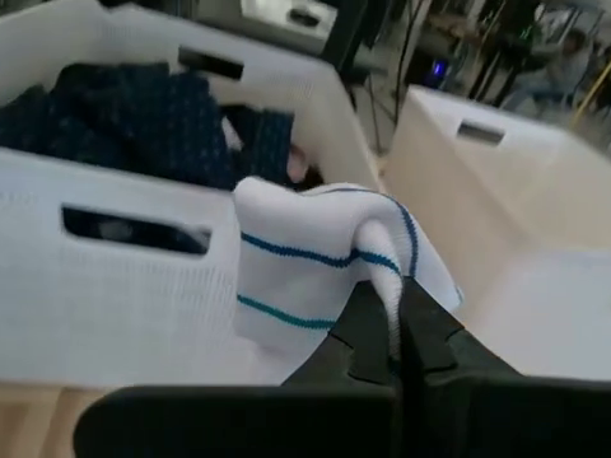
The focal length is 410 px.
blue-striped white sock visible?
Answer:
Yes.
